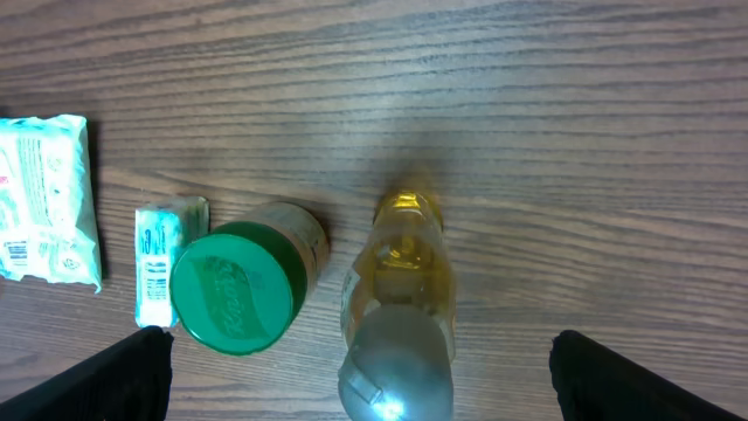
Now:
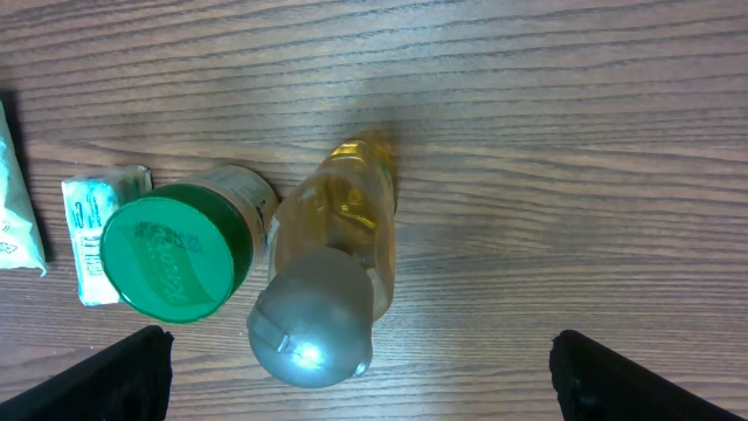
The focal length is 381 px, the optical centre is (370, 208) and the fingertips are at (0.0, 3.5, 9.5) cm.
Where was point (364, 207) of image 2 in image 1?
[434, 264]
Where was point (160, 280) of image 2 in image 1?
[221, 312]
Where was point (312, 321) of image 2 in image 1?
[403, 377]
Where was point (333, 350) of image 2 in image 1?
[420, 406]
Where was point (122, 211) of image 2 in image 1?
[194, 244]
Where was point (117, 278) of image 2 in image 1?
[181, 307]
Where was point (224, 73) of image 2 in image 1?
[289, 118]
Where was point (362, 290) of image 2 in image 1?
[441, 349]
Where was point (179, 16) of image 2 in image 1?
[253, 65]
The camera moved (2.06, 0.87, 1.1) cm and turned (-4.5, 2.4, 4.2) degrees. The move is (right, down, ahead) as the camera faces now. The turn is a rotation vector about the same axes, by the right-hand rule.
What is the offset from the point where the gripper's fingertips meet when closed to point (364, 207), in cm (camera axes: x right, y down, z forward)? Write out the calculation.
Same point in image 1: (434, 264)
Lens distortion: small
With the camera's turn undone = (434, 264) rotated by (4.5, -2.4, -4.2) degrees = (420, 229)
Parallax in x = 420 - 364 = 56 px
Pixels from centre = 420 - 370 = 50 px
Depth = (focal length * move right - pixels from centre * move ahead) / parallax = (381 * 2.06 - 50 * 1.1) / 56 = (784.86 - 55) / 56 = 729.86 / 56 = 13.0 cm
Right of the camera = (x - centre x) * depth / focal length = (364 - 370) * 13.0 / 381 = -0.2 cm
Down from the camera = (y - centre y) * depth / focal length = (207 - 208) * 13.0 / 381 = 0.0 cm
From the fingertips = (right, down, depth) - fingertips = (-0.2, 0.0, 13.0) - (0.0, 3.5, 9.5) = (-0.2, -3.5, 3.5) cm
Would closing now pinch that exact spot? no
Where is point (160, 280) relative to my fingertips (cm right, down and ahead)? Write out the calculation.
Same point in image 1: (221, 312)
Lens distortion: small
With the camera's turn undone = (221, 312) rotated by (4.5, -2.4, -4.2) degrees = (212, 293)
Parallax in x = 212 - 160 = 52 px
Pixels from centre = 212 - 370 = -158 px
Depth = (focal length * move right - pixels from centre * move ahead) / parallax = (381 * 2.06 - (-158) * 1.1) / 52 = (784.86 - (-173.8)) / 52 = 958.66 / 52 = 18.4 cm
Right of the camera = (x - centre x) * depth / focal length = (160 - 370) * 18.4 / 381 = -10.1 cm
Down from the camera = (y - centre y) * depth / focal length = (280 - 208) * 18.4 / 381 = 3.5 cm
From the fingertips = (right, down, depth) - fingertips = (-10.1, 3.5, 18.4) - (0.0, 3.5, 9.5) = (-10.1, 0.0, 8.9) cm
Would closing now pinch that exact spot? no
